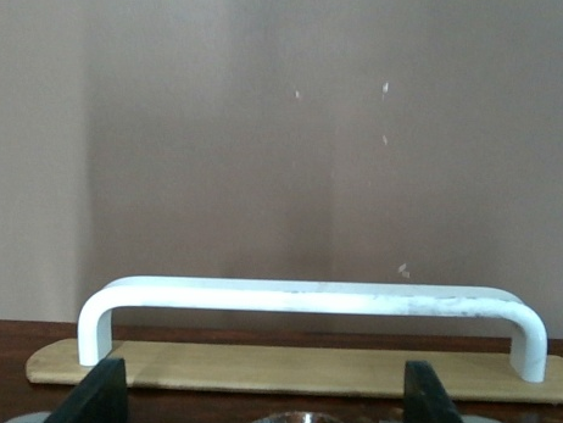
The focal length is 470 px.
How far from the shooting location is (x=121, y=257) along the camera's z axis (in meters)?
0.33

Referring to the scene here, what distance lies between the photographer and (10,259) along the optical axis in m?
0.34

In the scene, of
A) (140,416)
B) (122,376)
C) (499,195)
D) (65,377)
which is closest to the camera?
(122,376)

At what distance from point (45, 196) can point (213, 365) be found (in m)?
0.20

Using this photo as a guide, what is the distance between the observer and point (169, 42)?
297 millimetres

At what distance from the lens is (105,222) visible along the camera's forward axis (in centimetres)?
32.8

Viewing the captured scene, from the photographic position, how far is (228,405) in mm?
184

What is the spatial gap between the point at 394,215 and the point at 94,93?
0.21 meters

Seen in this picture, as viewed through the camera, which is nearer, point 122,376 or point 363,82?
point 122,376

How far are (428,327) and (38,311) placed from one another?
28.0cm

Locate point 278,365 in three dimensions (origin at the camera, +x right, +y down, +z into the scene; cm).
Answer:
(-0.1, 6.5, 20.1)

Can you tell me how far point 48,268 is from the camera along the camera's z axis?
1.109ft

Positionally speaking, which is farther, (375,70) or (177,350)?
(375,70)

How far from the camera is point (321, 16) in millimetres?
288

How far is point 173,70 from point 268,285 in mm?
166

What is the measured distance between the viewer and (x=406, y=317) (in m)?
0.33

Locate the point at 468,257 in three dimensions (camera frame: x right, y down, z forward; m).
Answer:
(0.127, 0.031, 0.317)
